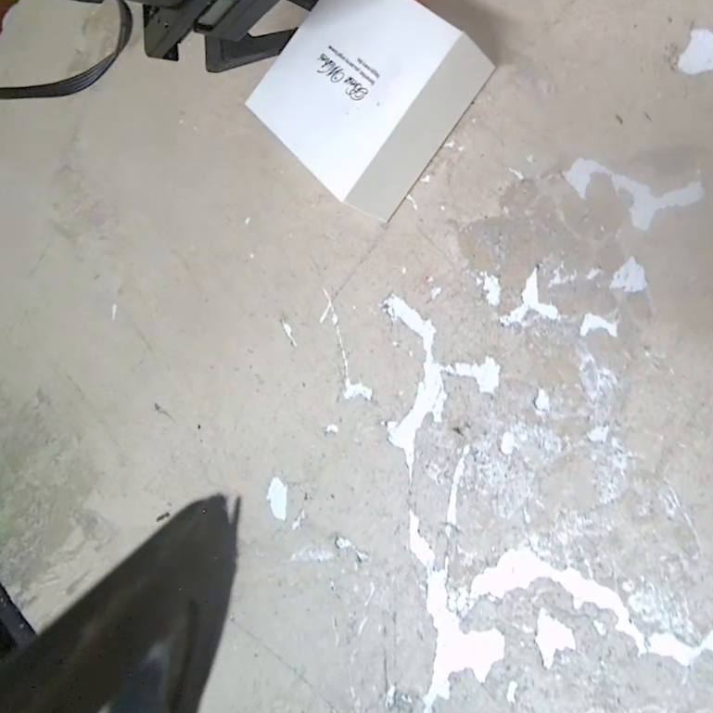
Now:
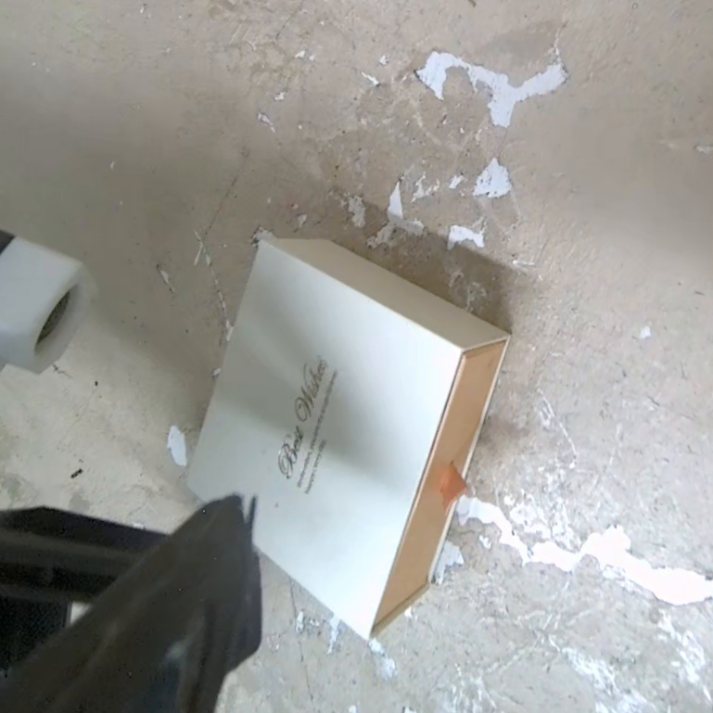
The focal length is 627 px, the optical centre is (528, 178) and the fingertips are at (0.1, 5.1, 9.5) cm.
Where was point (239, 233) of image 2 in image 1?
[370, 297]
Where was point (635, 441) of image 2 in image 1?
out of view
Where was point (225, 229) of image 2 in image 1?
[357, 292]
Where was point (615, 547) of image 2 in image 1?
out of view
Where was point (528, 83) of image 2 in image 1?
[669, 195]
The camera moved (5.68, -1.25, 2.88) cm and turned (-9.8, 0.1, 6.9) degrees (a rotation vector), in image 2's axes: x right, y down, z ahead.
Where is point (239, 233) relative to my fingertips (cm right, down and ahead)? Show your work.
Same point in image 1: (370, 297)
Lens distortion: small
Corrected for the turn = (370, 297) rotated by (9.8, -0.1, -6.9) degrees = (381, 206)
Disparity in x = 381 - 239 = 142 px
Pixels from centre = 381 - 528 = -147 px
Depth = (focal length * move right - pixels from centre * move ahead) / disparity = (627 * 5.68 - (-147) * 2.88) / 142 = (3561.36 - (-423.36)) / 142 = 3984.72 / 142 = 28.1 cm
Right of the camera ≈ -12.9 cm
Down from the camera ≈ 2.3 cm
From the fingertips = (right, down, depth) - fingertips = (-12.9, 2.3, 28.1) - (0.1, 5.1, 9.5) = (-13.0, -2.8, 18.6) cm
Between the fingers? no
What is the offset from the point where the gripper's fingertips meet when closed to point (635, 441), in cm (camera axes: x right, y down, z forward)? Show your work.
Same point in image 1: out of view, so can't triangulate
Estimated depth ≈ 20.4 cm
Right of the camera ≈ 3.5 cm
Down from the camera ≈ 8.0 cm
From the fingertips = (right, down, depth) - fingertips = (3.5, 8.0, 20.4) - (0.1, 5.1, 9.5) = (3.4, 2.9, 10.9) cm
Between the fingers? no
